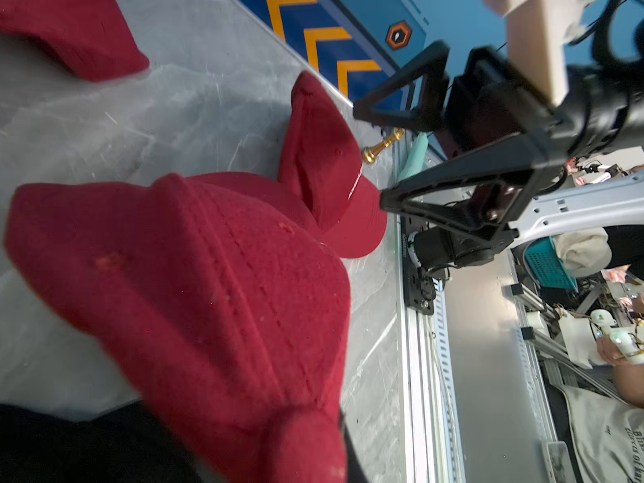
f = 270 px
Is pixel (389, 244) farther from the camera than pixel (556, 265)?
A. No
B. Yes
A.
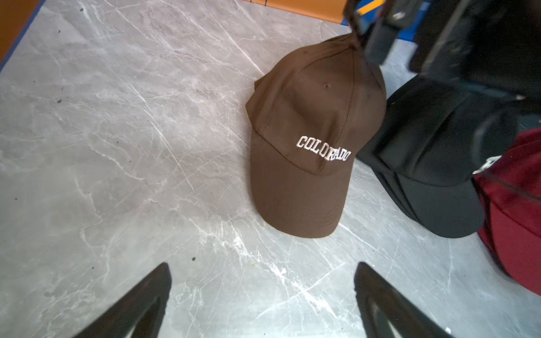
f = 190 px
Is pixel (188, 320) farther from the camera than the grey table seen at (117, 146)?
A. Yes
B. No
B.
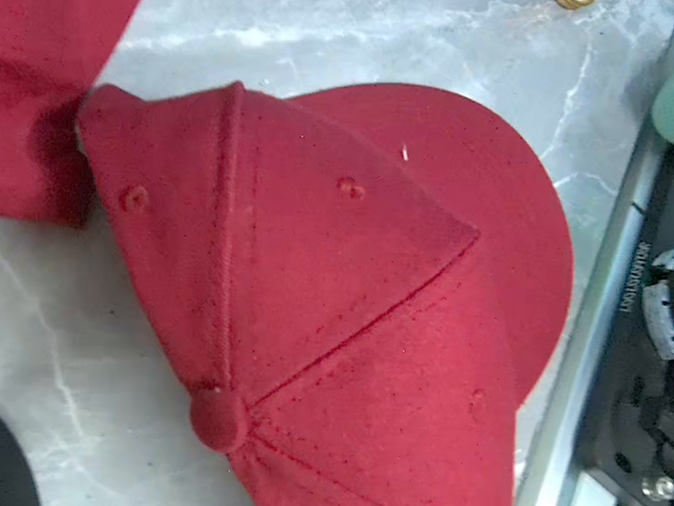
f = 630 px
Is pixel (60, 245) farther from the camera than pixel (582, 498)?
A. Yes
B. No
B.
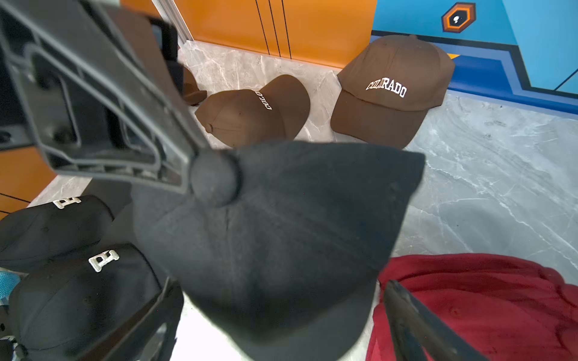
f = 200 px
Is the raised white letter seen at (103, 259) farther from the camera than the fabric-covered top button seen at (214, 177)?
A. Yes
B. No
A.
